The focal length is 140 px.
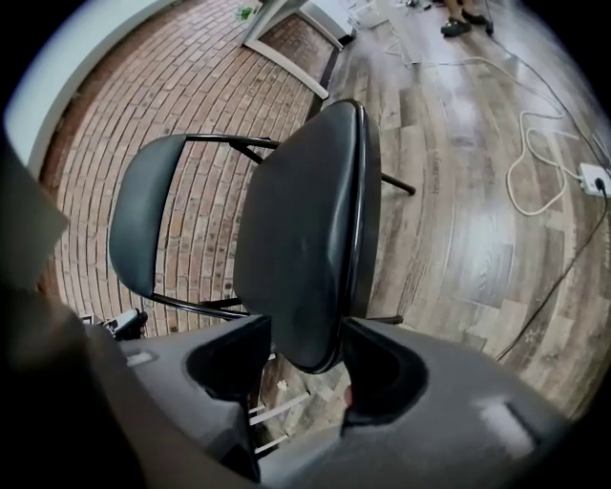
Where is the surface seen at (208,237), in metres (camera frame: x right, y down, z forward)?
(-0.478, -0.044, 0.619)

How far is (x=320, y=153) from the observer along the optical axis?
15.1 cm

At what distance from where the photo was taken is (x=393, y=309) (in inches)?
16.58

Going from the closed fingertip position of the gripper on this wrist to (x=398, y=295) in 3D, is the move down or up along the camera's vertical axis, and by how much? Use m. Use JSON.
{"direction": "down", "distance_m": 0.109}

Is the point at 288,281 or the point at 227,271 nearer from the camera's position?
the point at 288,281

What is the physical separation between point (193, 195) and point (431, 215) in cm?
93.8

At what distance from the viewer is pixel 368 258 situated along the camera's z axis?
135mm

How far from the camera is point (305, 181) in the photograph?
0.148 metres

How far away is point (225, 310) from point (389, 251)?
0.524 m

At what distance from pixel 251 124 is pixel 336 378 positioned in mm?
1346

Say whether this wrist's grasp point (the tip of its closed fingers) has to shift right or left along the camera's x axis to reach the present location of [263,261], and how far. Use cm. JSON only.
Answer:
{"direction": "left", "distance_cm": 5.5}

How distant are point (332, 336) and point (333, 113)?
27.5 centimetres

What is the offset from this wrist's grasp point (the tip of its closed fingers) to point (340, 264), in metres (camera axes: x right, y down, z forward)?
(0.036, -0.037, 0.019)

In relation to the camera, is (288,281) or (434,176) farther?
(434,176)

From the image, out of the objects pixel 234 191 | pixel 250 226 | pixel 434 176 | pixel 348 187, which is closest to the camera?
pixel 348 187

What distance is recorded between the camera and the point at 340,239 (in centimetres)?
12.7

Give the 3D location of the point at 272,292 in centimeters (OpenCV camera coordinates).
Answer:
(-4.2, 5.6, 16.6)

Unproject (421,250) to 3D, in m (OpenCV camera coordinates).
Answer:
(0.360, 0.014, 0.389)

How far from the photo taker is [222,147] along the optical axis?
56.9 centimetres

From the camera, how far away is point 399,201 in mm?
457

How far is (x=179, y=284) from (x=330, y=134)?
82.3cm

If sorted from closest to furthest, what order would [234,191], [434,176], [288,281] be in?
[288,281], [434,176], [234,191]

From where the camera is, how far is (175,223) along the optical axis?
507 millimetres

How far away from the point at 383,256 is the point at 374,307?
18.4 centimetres

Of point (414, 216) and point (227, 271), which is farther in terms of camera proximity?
point (227, 271)

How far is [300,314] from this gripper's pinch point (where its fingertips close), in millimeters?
30

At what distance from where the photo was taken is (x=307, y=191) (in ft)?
0.478
